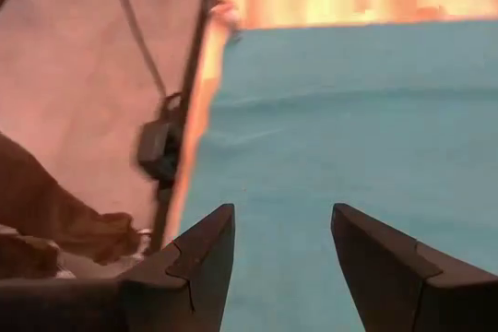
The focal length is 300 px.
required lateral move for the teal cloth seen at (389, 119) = right
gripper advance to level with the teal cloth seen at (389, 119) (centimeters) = 22.3
